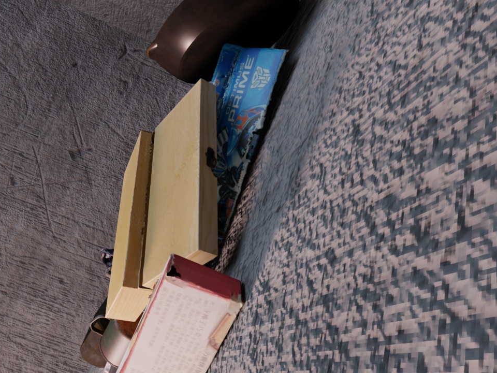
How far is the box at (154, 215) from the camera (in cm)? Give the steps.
Edge pixels: (202, 80), (110, 318)
Real size ≈ 34.3 cm
Apparent size = √((202 - 110)² + (318 - 80)²) = 255 px
Focal length ≈ 480 px
Depth = focal length · real size / apparent size = 480 · 34.3 / 255 = 64.6 cm
